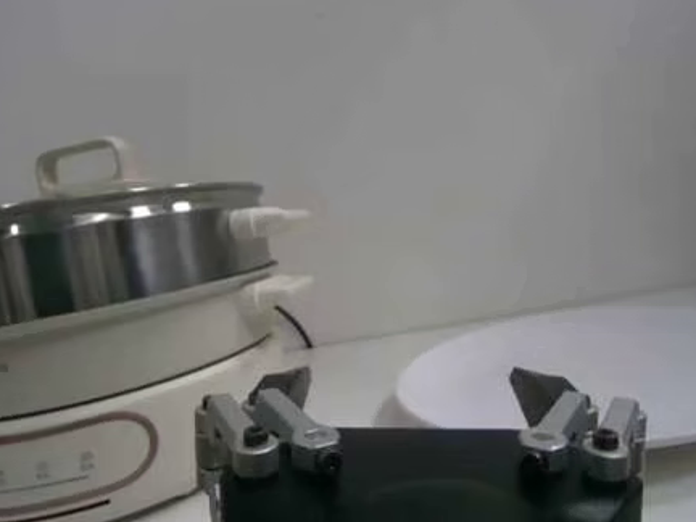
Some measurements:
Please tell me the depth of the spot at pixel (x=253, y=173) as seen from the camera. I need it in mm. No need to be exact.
~773 mm.
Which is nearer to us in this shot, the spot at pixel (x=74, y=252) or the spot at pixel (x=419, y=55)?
The spot at pixel (x=74, y=252).
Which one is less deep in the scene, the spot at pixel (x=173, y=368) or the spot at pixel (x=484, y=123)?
The spot at pixel (x=173, y=368).
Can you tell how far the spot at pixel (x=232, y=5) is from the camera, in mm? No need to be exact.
~745 mm.
